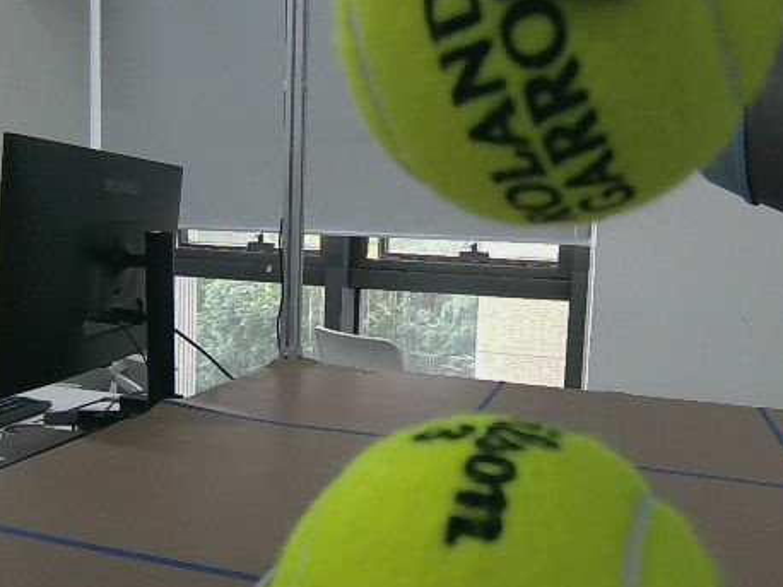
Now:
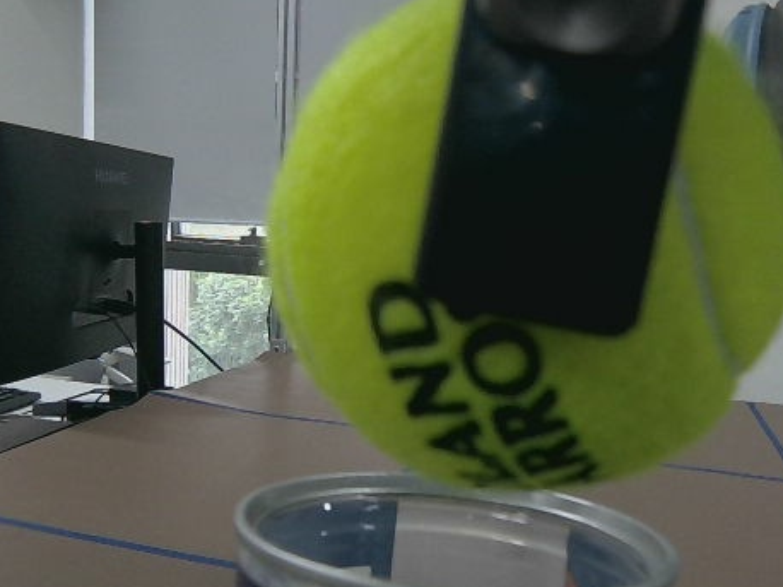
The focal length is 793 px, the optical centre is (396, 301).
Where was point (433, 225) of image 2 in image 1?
moved
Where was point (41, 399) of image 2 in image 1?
[52, 408]
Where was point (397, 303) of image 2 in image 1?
moved
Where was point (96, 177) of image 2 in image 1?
[107, 187]
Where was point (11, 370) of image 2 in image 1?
[23, 379]
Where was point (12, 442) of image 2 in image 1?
[24, 452]
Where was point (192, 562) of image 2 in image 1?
[207, 573]
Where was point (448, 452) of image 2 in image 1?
moved
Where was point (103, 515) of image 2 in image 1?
[118, 526]
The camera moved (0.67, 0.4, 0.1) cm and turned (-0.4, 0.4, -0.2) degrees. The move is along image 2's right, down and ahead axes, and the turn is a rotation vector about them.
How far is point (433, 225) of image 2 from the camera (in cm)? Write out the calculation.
In image 1: it moved, so can't triangulate
Estimated depth ≈ 15.4 cm
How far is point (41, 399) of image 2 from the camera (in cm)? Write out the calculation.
In image 1: (52, 408)
Lens distortion: small
Corrected for the turn = (52, 408) rotated by (0.4, -0.4, 0.2) degrees = (45, 401)
Disparity in x = 45 - 41 = 4 px, too small to triangulate
Estimated depth ≈ 140.2 cm
